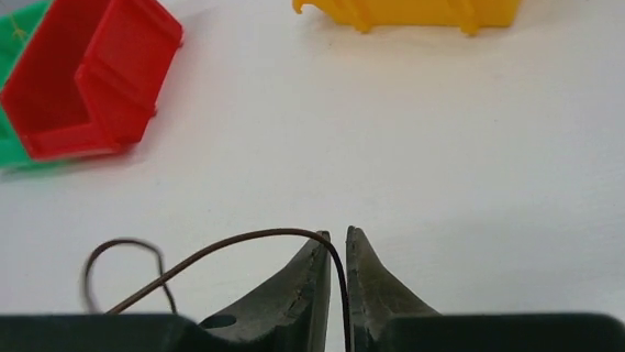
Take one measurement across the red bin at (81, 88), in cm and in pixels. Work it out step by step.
Physical size ≈ 14.2 cm
Edge pixels: (34, 33), (155, 99)
Size in pixels = √((155 − 34)² + (99 − 33)²) = 138 px
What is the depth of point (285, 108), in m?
0.344
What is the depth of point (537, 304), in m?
0.206
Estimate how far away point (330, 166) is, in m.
0.298
